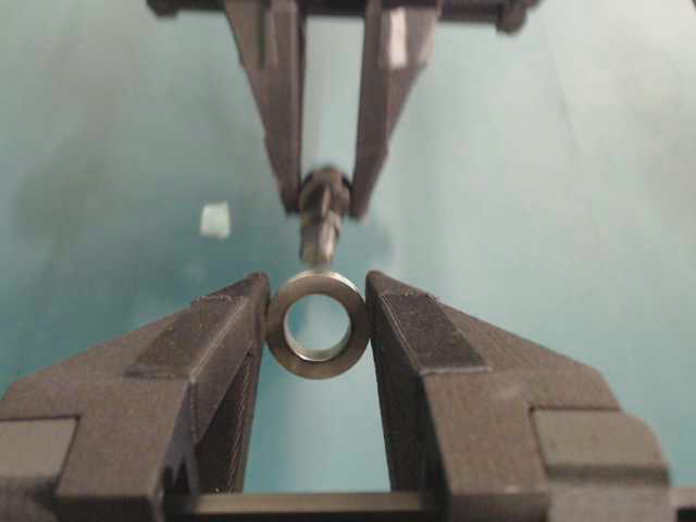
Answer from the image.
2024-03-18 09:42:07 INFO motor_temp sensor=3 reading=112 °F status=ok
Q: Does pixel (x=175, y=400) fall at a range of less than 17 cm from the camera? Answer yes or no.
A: yes
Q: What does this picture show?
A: A metal ring is held between two dark gripper fingers, with a second pair of dark jaws holding a small metal part just beyond it.
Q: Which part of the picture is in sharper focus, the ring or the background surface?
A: The ring is in sharper focus, while the background surface is blurry.
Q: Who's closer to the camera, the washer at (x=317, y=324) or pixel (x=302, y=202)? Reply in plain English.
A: It looks like pixel (x=302, y=202) is nearer.
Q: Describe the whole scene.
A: In the foreground, two dark gripper fingers hold a round metal ring with an open centre. Beyond it, another pair of dark jaws reaches down from the top of the picture and grips a small metal part. The background is a blurry blue-green surface with a small pale patch on it.
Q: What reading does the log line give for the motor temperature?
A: 112 °F
